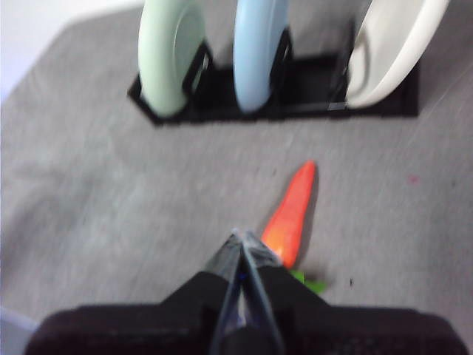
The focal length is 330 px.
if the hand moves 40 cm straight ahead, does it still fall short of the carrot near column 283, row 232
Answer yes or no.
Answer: No.
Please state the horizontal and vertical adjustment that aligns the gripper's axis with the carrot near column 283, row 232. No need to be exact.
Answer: 0.04 m right, 0.10 m down.
